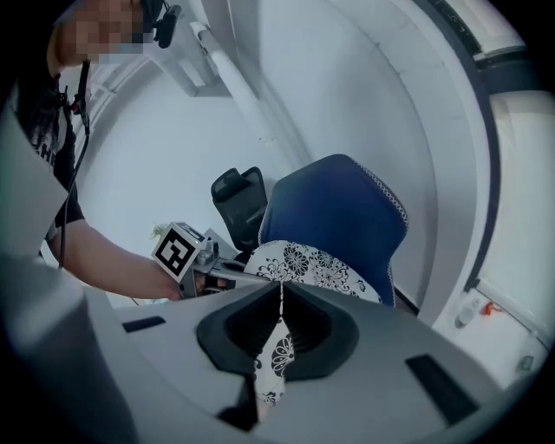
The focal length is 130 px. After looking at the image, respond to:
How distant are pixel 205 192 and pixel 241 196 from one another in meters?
0.436

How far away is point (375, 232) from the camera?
0.272 metres

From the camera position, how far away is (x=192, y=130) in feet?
3.152

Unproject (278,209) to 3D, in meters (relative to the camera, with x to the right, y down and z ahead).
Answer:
(-0.004, -0.034, 0.462)

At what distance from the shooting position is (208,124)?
3.178ft

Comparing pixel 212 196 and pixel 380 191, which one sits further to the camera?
pixel 212 196

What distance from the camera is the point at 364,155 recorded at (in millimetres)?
376

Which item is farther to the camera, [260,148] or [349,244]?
[260,148]

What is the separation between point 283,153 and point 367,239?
1.808 ft

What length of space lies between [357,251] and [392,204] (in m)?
0.148

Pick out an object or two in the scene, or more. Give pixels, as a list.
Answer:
- cloth (316, 264)

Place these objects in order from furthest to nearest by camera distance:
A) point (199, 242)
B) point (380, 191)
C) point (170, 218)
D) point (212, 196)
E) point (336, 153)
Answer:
1. point (170, 218)
2. point (212, 196)
3. point (336, 153)
4. point (380, 191)
5. point (199, 242)

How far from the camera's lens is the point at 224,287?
18.8 centimetres

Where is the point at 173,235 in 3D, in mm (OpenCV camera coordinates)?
(-158, 25, 161)

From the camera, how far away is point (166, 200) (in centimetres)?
111.6

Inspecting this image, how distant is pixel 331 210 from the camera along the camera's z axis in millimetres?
345

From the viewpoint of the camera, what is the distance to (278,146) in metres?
0.612

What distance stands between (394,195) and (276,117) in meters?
0.954
